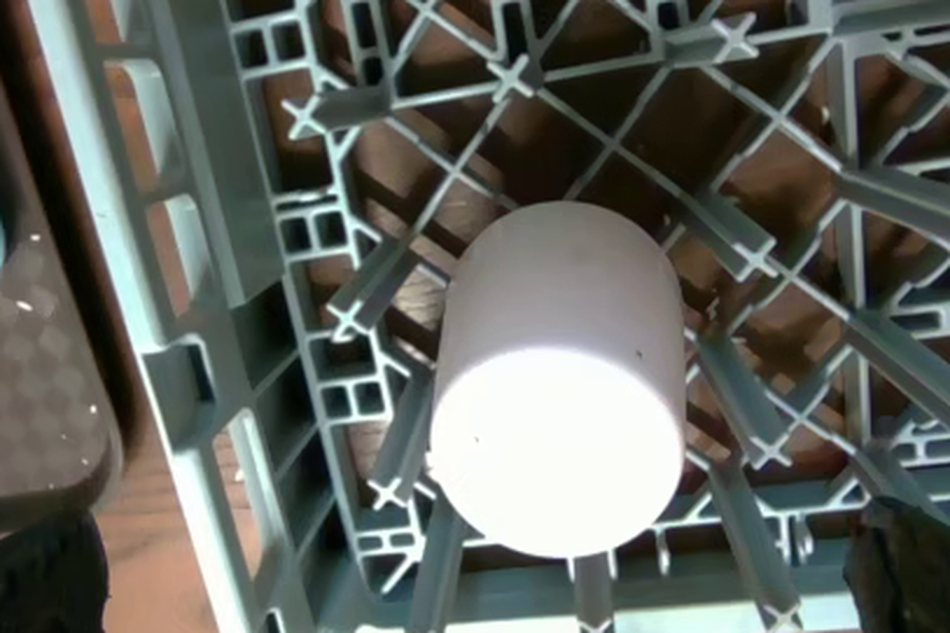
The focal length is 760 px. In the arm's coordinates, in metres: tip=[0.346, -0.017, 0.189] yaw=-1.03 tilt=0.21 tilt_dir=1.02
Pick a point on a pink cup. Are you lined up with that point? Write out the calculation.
Pink cup: pixel (556, 379)
Going straight down, the gripper lands at: (495, 372)
Error right in the image ≈ 0.013 m
Error up in the image ≈ -0.001 m
Image right, in the arm's axes = (cos(yaw), sin(yaw)) = (cos(-1.03), sin(-1.03)) = (0.515, -0.857)
Image up, in the arm's axes = (-sin(yaw), cos(yaw)) = (0.857, 0.515)
Move = error right * image right + error up * image up = 0.013 * (0.515, -0.857) + (-0.001) * (0.857, 0.515) = (0.006, -0.012) m
New position = tip + move = (0.346, -0.017) + (0.006, -0.012) = (0.352, -0.029) m
Length of the move = sqrt(0.006^2 + (-0.012)^2) = 0.013 m
Lined up (within 0.02 m)? 0.013 < 0.02, so yes
